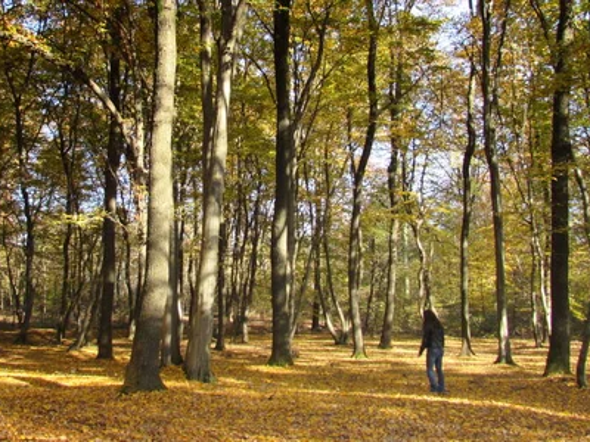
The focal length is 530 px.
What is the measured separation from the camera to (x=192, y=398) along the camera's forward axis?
27.7 feet

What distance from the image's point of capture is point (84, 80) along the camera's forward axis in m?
10.6

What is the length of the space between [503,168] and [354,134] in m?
8.82

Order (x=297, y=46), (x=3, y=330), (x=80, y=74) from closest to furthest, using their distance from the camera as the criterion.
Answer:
(x=80, y=74), (x=297, y=46), (x=3, y=330)

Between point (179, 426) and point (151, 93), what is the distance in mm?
9056

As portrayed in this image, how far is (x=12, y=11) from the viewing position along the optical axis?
41.6 ft

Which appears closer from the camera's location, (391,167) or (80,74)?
(80,74)

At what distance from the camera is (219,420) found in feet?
23.3

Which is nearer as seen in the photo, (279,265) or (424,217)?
(279,265)

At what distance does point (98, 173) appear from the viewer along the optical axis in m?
26.3

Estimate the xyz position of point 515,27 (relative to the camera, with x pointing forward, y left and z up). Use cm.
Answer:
(1925, -785, 692)

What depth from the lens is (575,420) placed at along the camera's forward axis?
8.15 meters

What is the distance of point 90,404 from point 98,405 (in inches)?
7.6

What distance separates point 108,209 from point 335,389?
29.6ft

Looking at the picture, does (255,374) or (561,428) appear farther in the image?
(255,374)

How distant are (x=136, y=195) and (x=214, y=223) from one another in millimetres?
2571

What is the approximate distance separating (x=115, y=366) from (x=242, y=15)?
9.59m

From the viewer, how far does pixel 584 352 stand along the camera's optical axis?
36.3 feet

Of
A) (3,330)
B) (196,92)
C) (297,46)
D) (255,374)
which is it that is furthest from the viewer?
(3,330)

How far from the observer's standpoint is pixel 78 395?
837 centimetres

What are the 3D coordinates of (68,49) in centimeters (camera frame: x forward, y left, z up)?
(1315, 578, 439)

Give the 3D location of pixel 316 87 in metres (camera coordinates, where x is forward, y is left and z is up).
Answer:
(18.19, -0.72, 4.59)

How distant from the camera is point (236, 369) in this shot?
14.1m
